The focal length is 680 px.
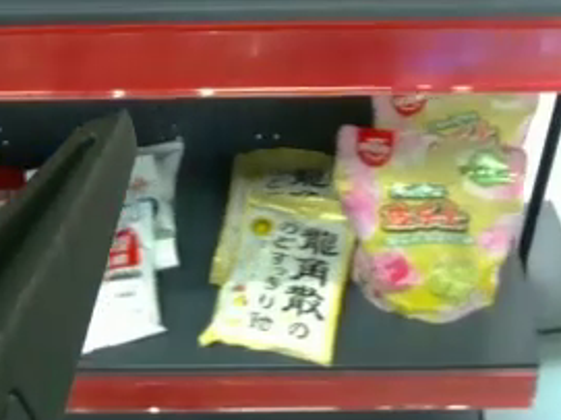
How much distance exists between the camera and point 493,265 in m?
0.654

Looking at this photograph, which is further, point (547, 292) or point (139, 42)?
point (547, 292)

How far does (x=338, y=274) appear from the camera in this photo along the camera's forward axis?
2.385 feet

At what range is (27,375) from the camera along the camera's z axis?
0.284 ft

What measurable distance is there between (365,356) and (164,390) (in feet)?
0.674

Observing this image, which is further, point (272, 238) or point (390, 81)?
point (272, 238)

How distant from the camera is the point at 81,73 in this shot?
0.372 m

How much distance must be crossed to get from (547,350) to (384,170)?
755 mm

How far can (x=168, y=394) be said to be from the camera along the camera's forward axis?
71.6 centimetres

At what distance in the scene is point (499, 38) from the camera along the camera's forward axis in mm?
342

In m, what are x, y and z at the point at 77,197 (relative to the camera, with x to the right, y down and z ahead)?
(-0.029, -0.002, 0.103)

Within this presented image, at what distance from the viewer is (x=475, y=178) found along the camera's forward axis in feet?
1.942

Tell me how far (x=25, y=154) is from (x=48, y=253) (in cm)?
86.9

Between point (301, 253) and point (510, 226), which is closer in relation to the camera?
point (510, 226)

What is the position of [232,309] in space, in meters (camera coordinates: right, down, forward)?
(-0.046, 0.101, 0.709)

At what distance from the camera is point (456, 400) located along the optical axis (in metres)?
0.691

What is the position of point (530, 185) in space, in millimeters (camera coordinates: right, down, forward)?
(439, -42, 1150)

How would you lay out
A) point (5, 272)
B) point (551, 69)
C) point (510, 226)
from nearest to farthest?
point (5, 272) → point (551, 69) → point (510, 226)

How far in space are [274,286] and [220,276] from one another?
0.066 metres

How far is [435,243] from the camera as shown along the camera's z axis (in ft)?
2.085

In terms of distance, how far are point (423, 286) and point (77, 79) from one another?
417 mm

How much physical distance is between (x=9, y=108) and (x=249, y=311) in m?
0.400

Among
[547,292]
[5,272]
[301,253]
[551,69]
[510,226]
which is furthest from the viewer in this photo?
[547,292]
